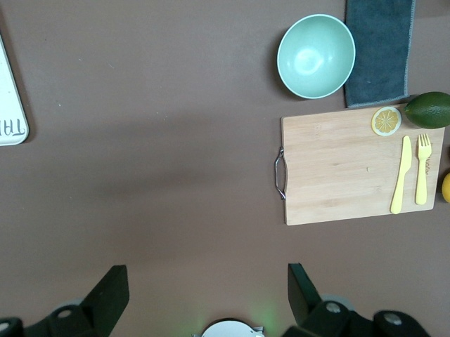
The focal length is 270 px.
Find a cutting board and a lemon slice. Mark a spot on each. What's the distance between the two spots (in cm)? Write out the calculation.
Cutting board: pixel (342, 166), depth ≈ 55.9 cm
Lemon slice: pixel (387, 119), depth ≈ 53.0 cm
Difference in the image plane ≈ 11.9 cm
Depth difference = 55.9 - 53.0 = 2.9 cm
Total distance = sqrt(difference in the image plane^2 + depth difference^2) = sqrt(11.9^2 + 2.9^2) = 12.2 cm
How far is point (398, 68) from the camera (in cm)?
51.2
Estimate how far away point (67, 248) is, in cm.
60.5
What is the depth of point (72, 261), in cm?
61.5
